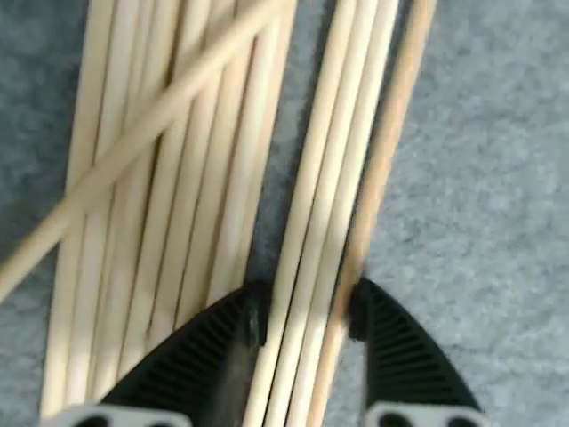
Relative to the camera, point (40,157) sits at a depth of 105mm.
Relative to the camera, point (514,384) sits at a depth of 131mm.
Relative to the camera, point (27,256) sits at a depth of 106mm.
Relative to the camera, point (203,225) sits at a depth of 110mm.
